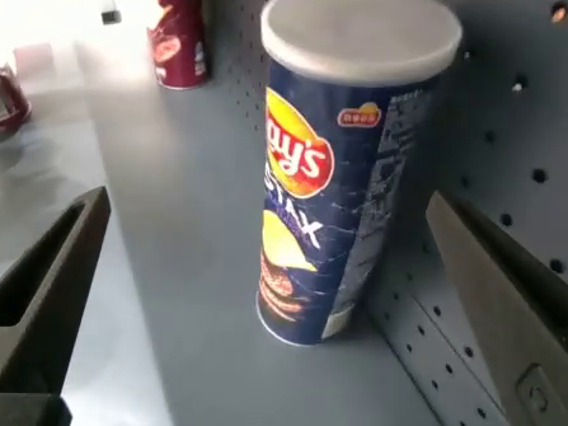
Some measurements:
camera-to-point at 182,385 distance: 27.4 centimeters
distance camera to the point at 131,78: 50.9 centimeters
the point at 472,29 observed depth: 18.1 centimeters
